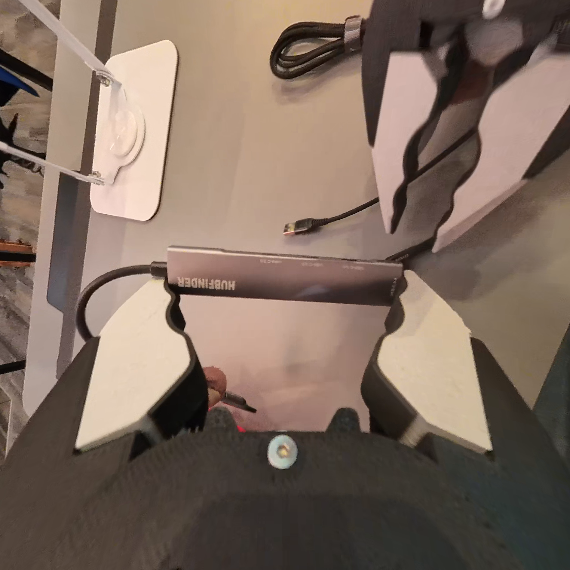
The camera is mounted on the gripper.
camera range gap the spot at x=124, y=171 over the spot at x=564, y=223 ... 7.8 inches
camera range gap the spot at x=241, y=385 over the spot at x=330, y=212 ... 1.9 inches
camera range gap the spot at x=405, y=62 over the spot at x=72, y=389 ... 1.6 inches
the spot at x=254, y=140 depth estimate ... 10.0 inches
